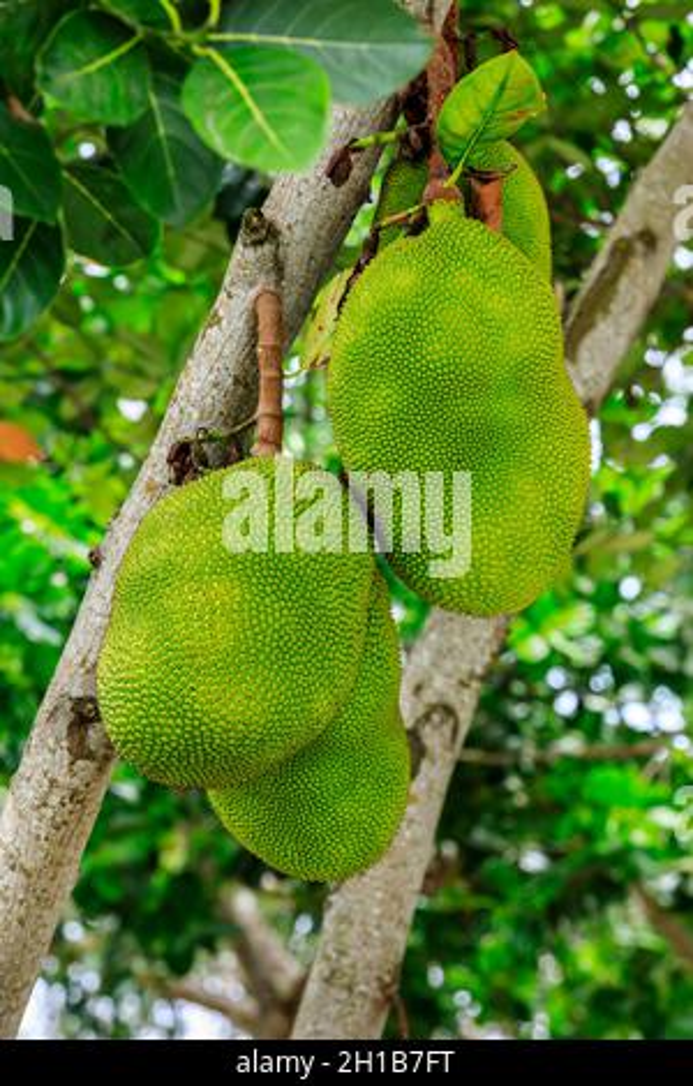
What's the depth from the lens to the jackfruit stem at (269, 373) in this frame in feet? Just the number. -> 6.5
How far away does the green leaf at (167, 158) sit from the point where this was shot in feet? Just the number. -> 5.4
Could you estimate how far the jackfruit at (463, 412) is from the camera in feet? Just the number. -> 6.5
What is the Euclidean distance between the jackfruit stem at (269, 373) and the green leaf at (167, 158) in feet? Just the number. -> 1.2
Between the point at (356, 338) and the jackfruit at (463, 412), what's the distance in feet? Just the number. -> 0.4
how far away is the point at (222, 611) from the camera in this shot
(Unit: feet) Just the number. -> 6.1
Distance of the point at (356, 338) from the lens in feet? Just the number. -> 6.6
